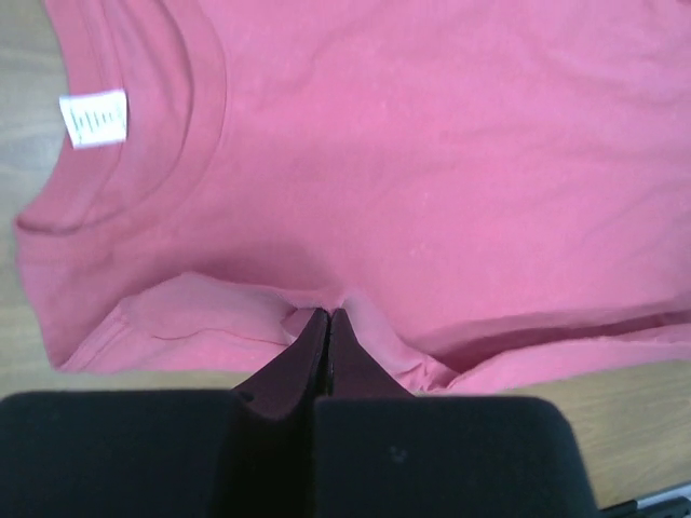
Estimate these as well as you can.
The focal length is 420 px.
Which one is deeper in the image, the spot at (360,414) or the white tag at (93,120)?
the white tag at (93,120)
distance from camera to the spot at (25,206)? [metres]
0.242 m
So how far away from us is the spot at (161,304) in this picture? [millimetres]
261 mm
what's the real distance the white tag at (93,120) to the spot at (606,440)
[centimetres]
55.9 cm
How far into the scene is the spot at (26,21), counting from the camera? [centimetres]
22.4 cm
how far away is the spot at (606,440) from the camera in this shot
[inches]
18.2 in
